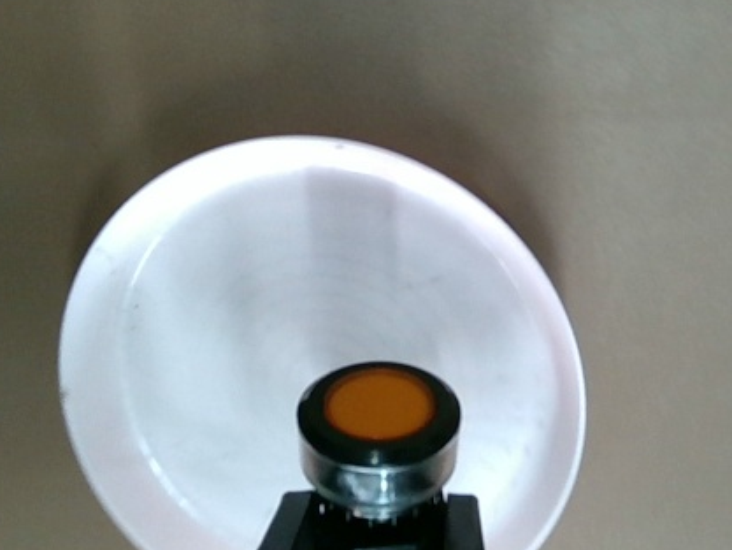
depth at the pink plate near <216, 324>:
25.2 cm
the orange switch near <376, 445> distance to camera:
13.4 cm
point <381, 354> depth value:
24.5 cm
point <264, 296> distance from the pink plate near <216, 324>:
2.1 cm
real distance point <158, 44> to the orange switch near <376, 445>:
16.6 cm
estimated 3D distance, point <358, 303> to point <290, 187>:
4.6 cm
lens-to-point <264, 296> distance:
24.7 cm
